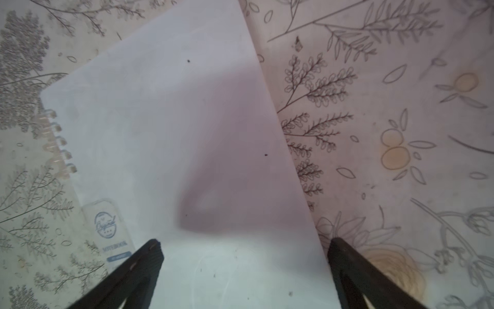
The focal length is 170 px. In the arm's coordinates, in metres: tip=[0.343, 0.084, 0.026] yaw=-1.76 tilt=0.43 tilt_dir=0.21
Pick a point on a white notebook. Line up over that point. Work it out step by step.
White notebook: pixel (160, 120)
Where the gripper would land: (249, 235)
Gap right in the image ≈ -0.058 m
Gap up in the image ≈ 0.067 m
Image right, in the arm's axes = (cos(yaw), sin(yaw)) = (cos(-1.76), sin(-1.76)) = (-0.188, -0.982)
Image up, in the arm's axes = (-sin(yaw), cos(yaw)) = (0.982, -0.188)
Move = gap right × image right + gap up × image up = -0.058 × (-0.188, -0.982) + 0.067 × (0.982, -0.188) = (0.077, 0.044) m
Goal = tip + move = (0.343, 0.084) + (0.077, 0.044) = (0.420, 0.128) m
Distance to move = √(0.077² + 0.044²) = 0.089 m
Lined up to begin with (within 0.02 m)? 0.089 ≥ 0.02, so no
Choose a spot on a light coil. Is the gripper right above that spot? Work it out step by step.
Light coil: pixel (58, 142)
Where the gripper would land: (249, 235)
Gap right in the image ≈ -0.150 m
Gap up in the image ≈ 0.053 m
Image right, in the arm's axes = (cos(yaw), sin(yaw)) = (cos(-1.76), sin(-1.76)) = (-0.188, -0.982)
Image up, in the arm's axes = (-sin(yaw), cos(yaw)) = (0.982, -0.188)
Move = gap right × image right + gap up × image up = -0.150 × (-0.188, -0.982) + 0.053 × (0.982, -0.188) = (0.080, 0.137) m
Goal = tip + move = (0.343, 0.084) + (0.080, 0.137) = (0.423, 0.221) m
Distance to move = √(0.080² + 0.137²) = 0.159 m
Lined up (within 0.02 m)? 0.159 ≥ 0.02, so no
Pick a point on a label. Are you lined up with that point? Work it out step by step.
Label: pixel (106, 227)
Where the gripper would land: (249, 235)
Gap right in the image ≈ -0.110 m
Gap up in the image ≈ -0.008 m, after correcting for the viewing angle (in raw pixels, the point is above the landing spot)
Image right, in the arm's axes = (cos(yaw), sin(yaw)) = (cos(-1.76), sin(-1.76)) = (-0.188, -0.982)
Image up, in the arm's axes = (-sin(yaw), cos(yaw)) = (0.982, -0.188)
Move = gap right × image right + gap up × image up = -0.110 × (-0.188, -0.982) + (-0.008) × (0.982, -0.188) = (0.013, 0.110) m
Goal = tip + move = (0.343, 0.084) + (0.013, 0.110) = (0.356, 0.194) m
Distance to move = √(0.013² + 0.110²) = 0.111 m
Lined up (within 0.02 m)? 0.111 ≥ 0.02, so no
